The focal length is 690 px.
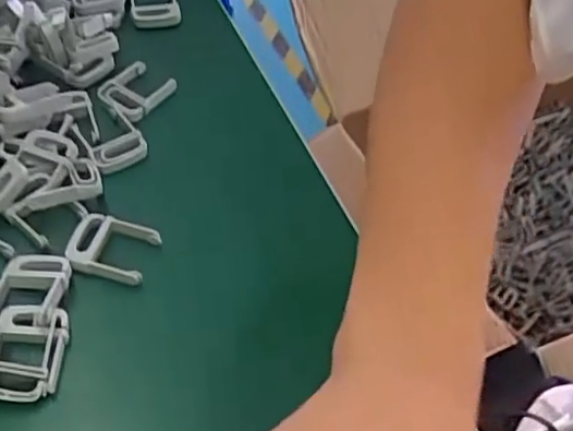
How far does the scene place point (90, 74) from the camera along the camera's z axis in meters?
0.50

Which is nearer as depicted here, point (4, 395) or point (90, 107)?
point (4, 395)

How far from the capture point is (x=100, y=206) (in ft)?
1.42

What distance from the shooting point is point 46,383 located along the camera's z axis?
0.34m

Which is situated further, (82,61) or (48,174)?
(82,61)

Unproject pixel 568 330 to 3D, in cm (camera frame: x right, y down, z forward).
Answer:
(45.4, 18.8, 120.6)

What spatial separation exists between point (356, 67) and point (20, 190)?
100.9 centimetres

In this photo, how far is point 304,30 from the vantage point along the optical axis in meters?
1.22

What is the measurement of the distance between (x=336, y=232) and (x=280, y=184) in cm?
7.3

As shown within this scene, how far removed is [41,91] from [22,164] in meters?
0.08

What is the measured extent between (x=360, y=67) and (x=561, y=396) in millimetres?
924

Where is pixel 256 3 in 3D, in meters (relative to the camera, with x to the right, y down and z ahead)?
(-0.102, -0.683, 2.275)

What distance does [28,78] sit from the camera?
53.2cm

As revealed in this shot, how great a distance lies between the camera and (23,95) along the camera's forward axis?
0.47 meters

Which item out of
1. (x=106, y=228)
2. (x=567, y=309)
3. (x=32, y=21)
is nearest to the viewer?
(x=106, y=228)

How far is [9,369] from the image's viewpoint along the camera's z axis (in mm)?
337

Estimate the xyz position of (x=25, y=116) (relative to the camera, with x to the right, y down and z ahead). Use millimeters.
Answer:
(-173, -66, 444)

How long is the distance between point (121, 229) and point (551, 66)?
244mm

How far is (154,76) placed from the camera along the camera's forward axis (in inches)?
20.75

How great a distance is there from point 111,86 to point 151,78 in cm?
4.1

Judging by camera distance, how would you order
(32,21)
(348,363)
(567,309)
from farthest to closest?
1. (567,309)
2. (32,21)
3. (348,363)

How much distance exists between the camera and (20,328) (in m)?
0.36
